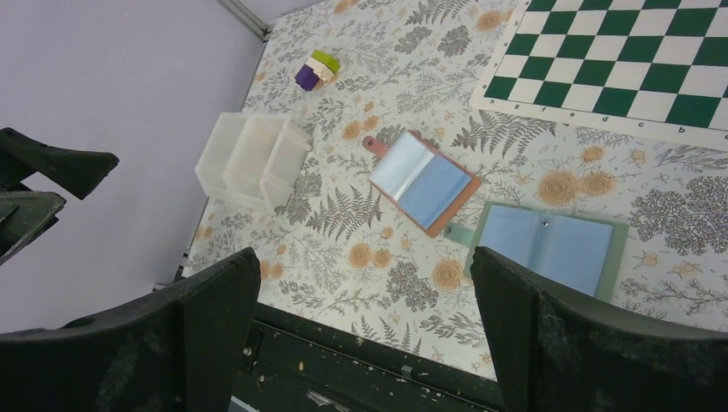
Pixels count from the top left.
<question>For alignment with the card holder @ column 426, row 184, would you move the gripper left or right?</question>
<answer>right</answer>
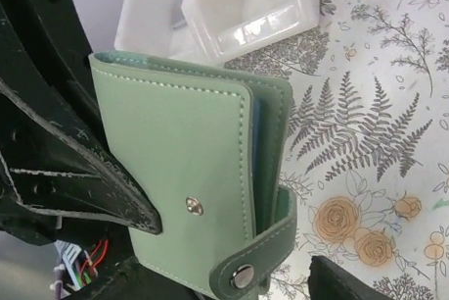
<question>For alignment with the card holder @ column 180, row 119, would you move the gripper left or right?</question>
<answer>left</answer>
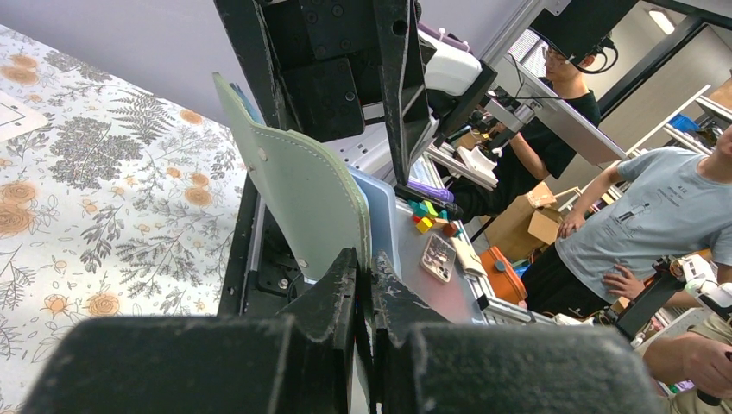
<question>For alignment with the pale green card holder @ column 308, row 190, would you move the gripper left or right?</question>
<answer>left</answer>
